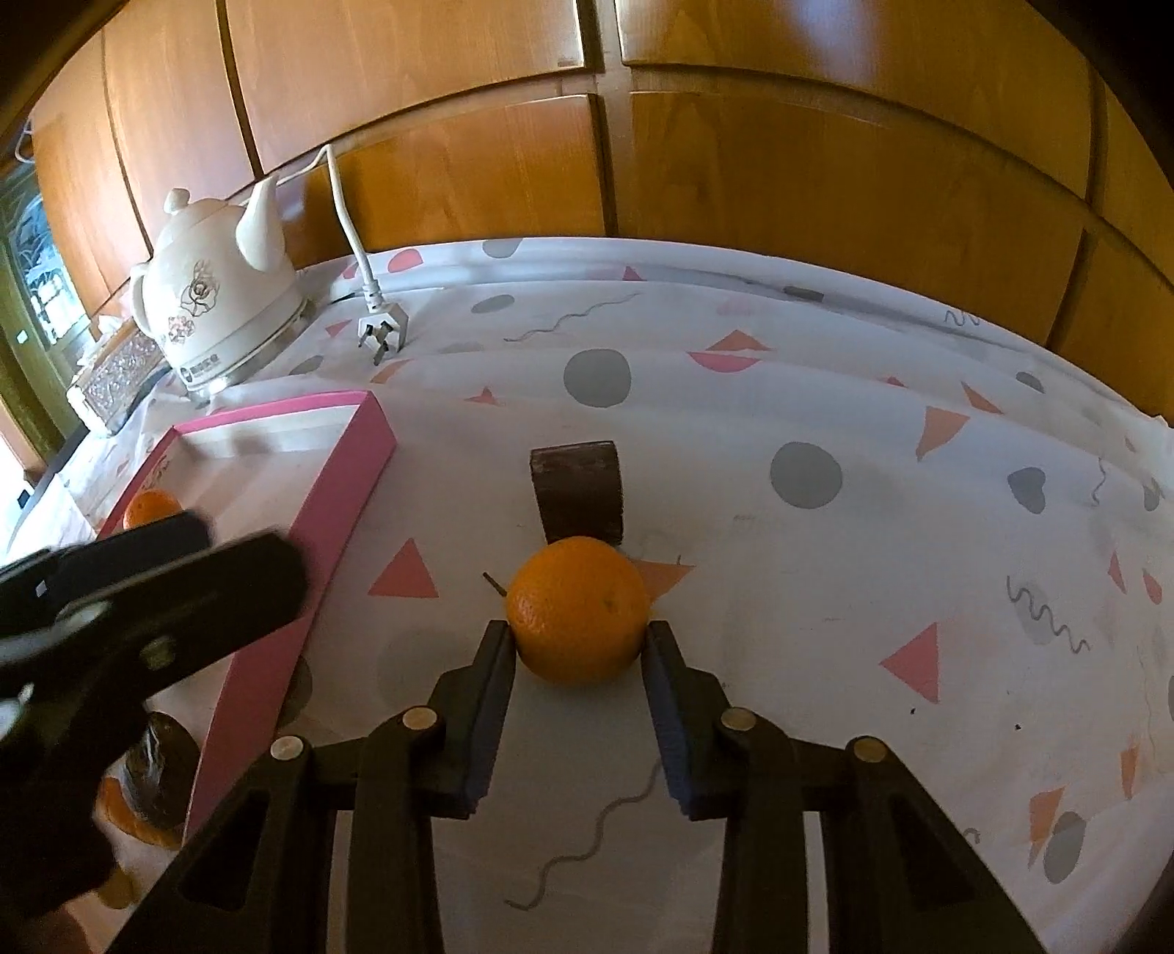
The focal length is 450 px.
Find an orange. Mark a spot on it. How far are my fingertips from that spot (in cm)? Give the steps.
Where the fingertips would meet: pixel (580, 636), depth ≈ 12.9 cm
Orange: pixel (577, 601), depth ≈ 10.9 cm
Ahead = object depth − fingertip depth = 10.9 − 12.9 = -2.0 cm
Right of the fingertips ≈ -0.1 cm
Down from the fingertips ≈ -1.5 cm
Total distance = √(ahead² + right² + down²) = √((-2.0)² + (-0.1)² + (-1.5)²) = 2.5 cm
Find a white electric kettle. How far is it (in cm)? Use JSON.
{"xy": [218, 293], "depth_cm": 23.9}
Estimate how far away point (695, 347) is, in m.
0.222
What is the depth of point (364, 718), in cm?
12.0
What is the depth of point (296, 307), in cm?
32.5
